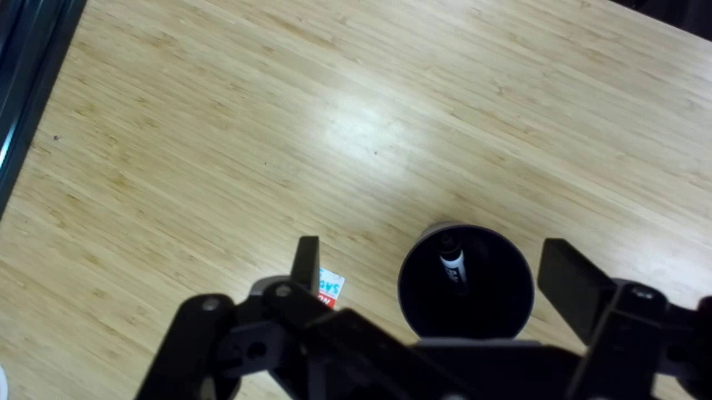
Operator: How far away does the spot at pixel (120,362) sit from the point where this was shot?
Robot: Looking through the camera, the spot at pixel (120,362) is about 454 millimetres away.
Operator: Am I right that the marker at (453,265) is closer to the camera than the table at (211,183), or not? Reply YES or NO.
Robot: YES
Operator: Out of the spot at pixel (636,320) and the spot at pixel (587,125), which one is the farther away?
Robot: When the spot at pixel (636,320) and the spot at pixel (587,125) are compared by camera distance, the farther is the spot at pixel (587,125).
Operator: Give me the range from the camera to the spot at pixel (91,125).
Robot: The spot at pixel (91,125) appears at a camera distance of 445 millimetres.
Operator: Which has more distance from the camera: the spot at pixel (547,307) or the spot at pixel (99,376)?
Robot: As for the spot at pixel (99,376) and the spot at pixel (547,307), the farther away is the spot at pixel (99,376).
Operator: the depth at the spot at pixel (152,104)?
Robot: The camera sees the spot at pixel (152,104) at a depth of 432 millimetres.
